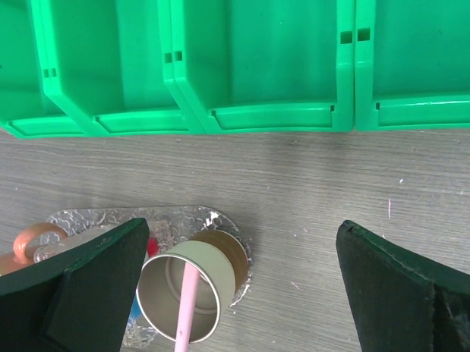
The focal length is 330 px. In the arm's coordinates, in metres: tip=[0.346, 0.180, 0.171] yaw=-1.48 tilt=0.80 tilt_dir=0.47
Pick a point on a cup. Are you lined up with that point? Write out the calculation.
Cup: at (212, 252)
Going straight down, the gripper lands at: (304, 182)
Offset right in the picture ~ -0.065 m
Offset up in the picture ~ -0.054 m
Picture right, in the arm's axes = (cos(yaw), sin(yaw)) = (cos(-1.48), sin(-1.48)) = (0.091, -0.996)
Picture up, in the arm's axes = (-sin(yaw), cos(yaw)) = (0.996, 0.091)
Move = offset right * picture right + offset up * picture up = -0.065 * (0.091, -0.996) + (-0.054) * (0.996, 0.091) = (-0.060, 0.060) m
Goal = tip + move = (0.346, 0.180) + (-0.060, 0.060) = (0.286, 0.240) m
Distance to move = sqrt((-0.060)**2 + 0.060**2) = 0.085 m
Lined up (within 0.02 m)? 0.085 >= 0.02, so no
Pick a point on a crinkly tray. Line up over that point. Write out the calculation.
Crinkly tray: at (175, 221)
Going straight down, the gripper lands at: (304, 182)
Offset right in the picture ~ -0.137 m
Offset up in the picture ~ -0.048 m
Picture right, in the arm's axes = (cos(yaw), sin(yaw)) = (cos(-1.48), sin(-1.48)) = (0.091, -0.996)
Picture up, in the arm's axes = (-sin(yaw), cos(yaw)) = (0.996, 0.091)
Move = offset right * picture right + offset up * picture up = -0.137 * (0.091, -0.996) + (-0.048) * (0.996, 0.091) = (-0.060, 0.132) m
Goal = tip + move = (0.346, 0.180) + (-0.060, 0.132) = (0.286, 0.312) m
Distance to move = sqrt((-0.060)**2 + 0.132**2) = 0.145 m
Lined up already (within 0.02 m)? 0.145 >= 0.02, so no
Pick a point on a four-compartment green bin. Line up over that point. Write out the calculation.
Four-compartment green bin: at (78, 67)
Going straight down, the gripper lands at: (304, 182)
Offset right in the picture ~ -0.188 m
Offset up in the picture ~ 0.101 m
Picture right, in the arm's axes = (cos(yaw), sin(yaw)) = (cos(-1.48), sin(-1.48)) = (0.091, -0.996)
Picture up, in the arm's axes = (-sin(yaw), cos(yaw)) = (0.996, 0.091)
Move = offset right * picture right + offset up * picture up = -0.188 * (0.091, -0.996) + 0.101 * (0.996, 0.091) = (0.083, 0.196) m
Goal = tip + move = (0.346, 0.180) + (0.083, 0.196) = (0.429, 0.376) m
Distance to move = sqrt(0.083**2 + 0.196**2) = 0.213 m
Lined up already (within 0.02 m)? 0.213 >= 0.02, so no
